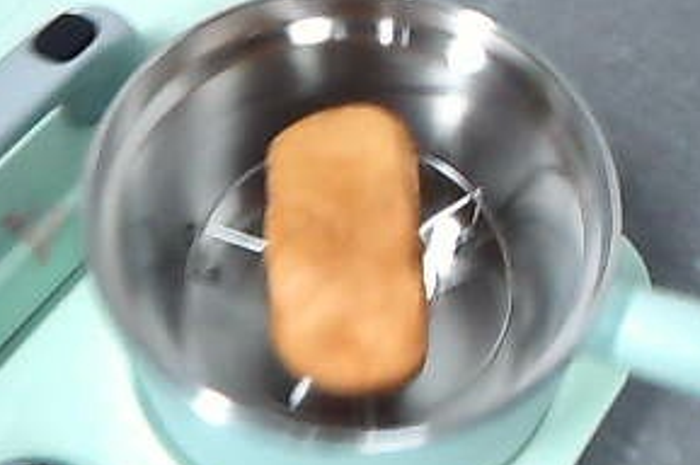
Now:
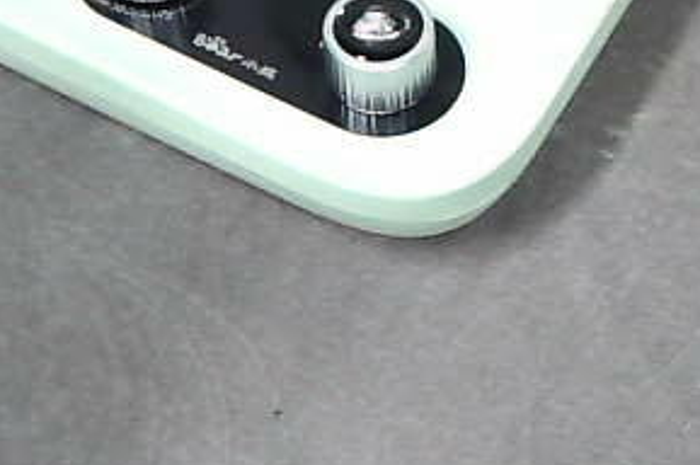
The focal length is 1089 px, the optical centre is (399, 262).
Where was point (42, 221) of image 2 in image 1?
out of view
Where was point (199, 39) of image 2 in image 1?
out of view
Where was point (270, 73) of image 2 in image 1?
out of view
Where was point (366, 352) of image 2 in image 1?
out of view
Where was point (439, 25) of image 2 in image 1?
out of view
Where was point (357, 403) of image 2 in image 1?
out of view
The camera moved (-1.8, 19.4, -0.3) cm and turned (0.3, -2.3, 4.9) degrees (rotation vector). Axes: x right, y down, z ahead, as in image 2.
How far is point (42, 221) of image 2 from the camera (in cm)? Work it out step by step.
Match in image 1: out of view, so can't triangulate
Depth ~ 37.3 cm
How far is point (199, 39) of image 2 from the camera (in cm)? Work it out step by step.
Match in image 1: out of view, so can't triangulate
Depth ~ 33.7 cm
